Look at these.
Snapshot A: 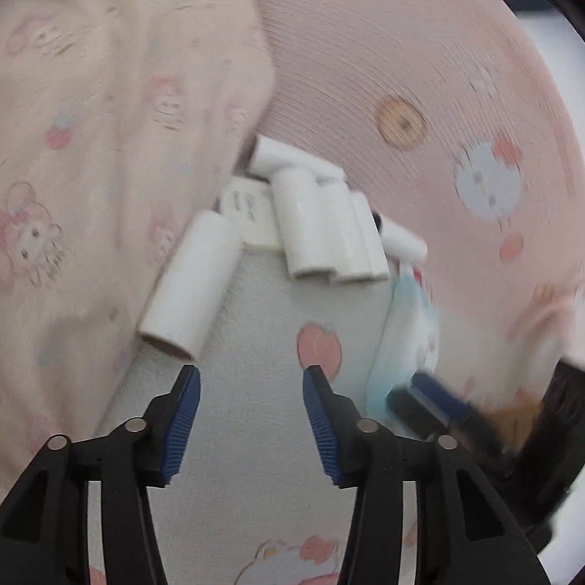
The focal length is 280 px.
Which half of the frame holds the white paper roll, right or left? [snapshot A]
Left
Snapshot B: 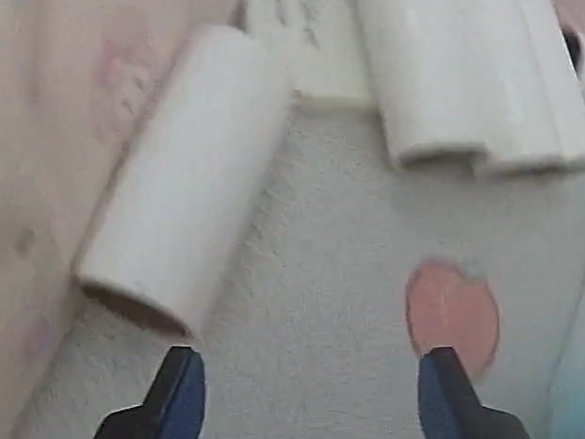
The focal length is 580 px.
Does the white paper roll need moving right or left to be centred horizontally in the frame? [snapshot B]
Right
